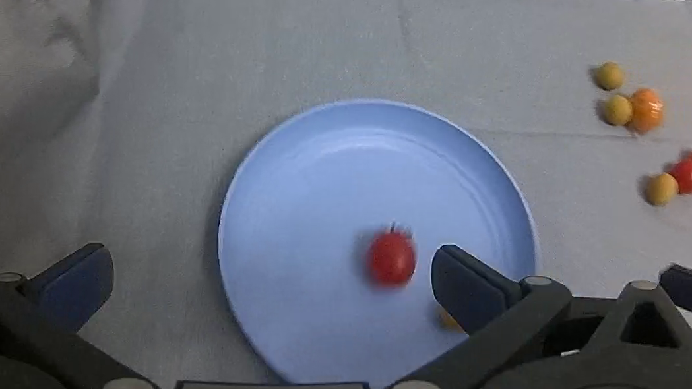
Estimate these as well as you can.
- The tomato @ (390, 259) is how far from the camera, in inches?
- around 10.6 in
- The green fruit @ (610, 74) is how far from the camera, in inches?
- around 14.5 in
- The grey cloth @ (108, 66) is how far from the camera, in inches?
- around 14.0 in
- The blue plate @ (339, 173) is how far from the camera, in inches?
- around 12.2 in
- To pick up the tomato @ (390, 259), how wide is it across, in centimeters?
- around 2.8 cm
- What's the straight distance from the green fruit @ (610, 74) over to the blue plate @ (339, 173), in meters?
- around 0.281 m
